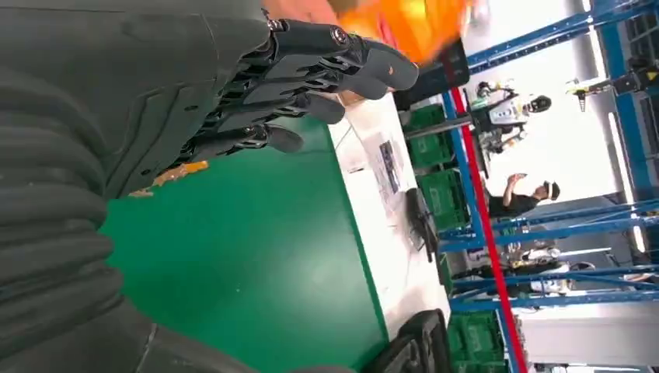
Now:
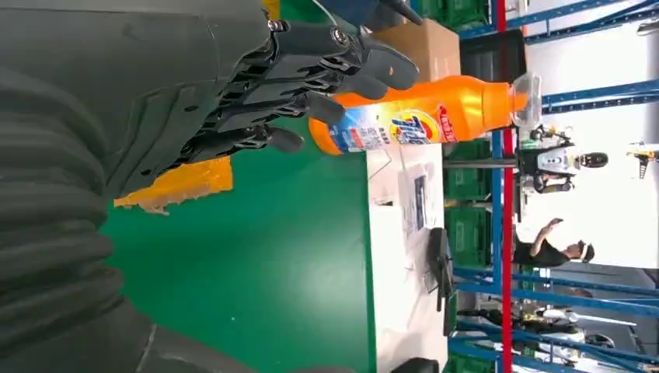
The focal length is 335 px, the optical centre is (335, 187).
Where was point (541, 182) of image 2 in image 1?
[498, 136]
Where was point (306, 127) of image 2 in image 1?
hidden
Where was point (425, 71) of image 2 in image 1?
hidden
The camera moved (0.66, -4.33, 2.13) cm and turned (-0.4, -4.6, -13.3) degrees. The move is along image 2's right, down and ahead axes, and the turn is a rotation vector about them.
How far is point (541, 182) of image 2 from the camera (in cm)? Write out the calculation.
In image 1: (498, 136)
Lens distortion: small
Without the rotation = (498, 136) rotated by (0.4, 4.6, 13.3) degrees = (541, 175)
Shift in y = 175 - 182 = -7 px, too small to triangulate
Depth by eye: about 207.2 cm
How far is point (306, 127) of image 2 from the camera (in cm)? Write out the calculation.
In image 1: hidden, so can't triangulate
Depth by eye: about 34.4 cm
